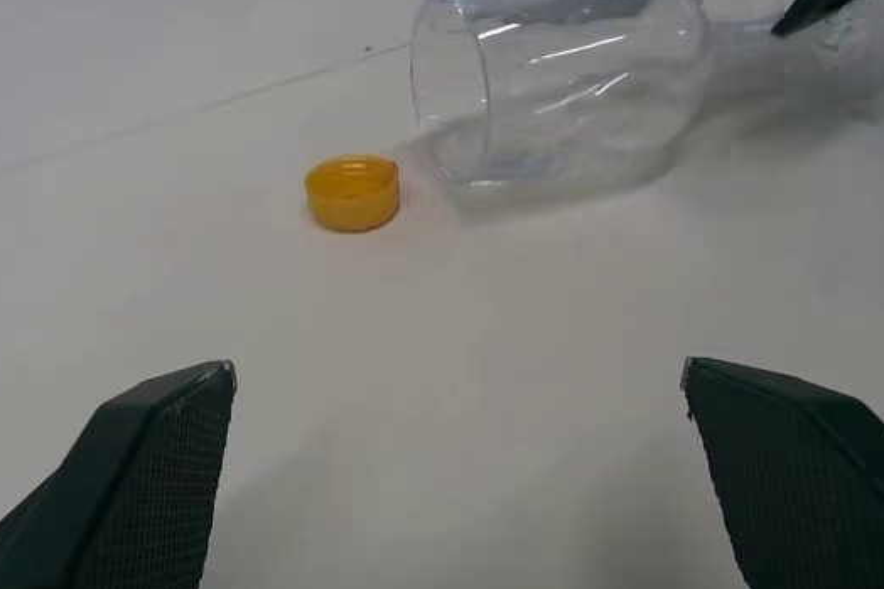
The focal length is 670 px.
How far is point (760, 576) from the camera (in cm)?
8.1
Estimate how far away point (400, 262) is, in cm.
20.3
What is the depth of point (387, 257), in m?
0.21
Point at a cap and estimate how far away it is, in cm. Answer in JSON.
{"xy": [353, 191], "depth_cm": 22.2}
